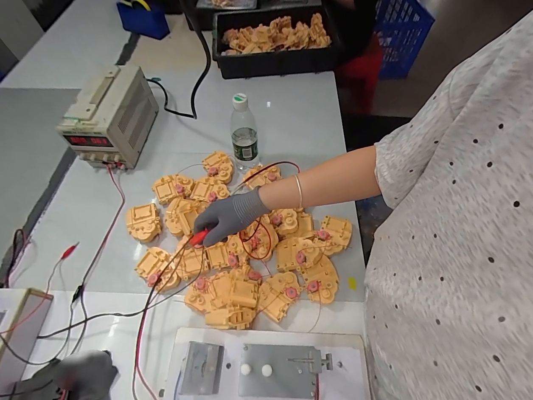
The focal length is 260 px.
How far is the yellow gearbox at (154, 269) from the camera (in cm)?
56.9
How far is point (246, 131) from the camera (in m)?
0.599
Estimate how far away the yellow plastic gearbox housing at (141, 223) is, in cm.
63.3
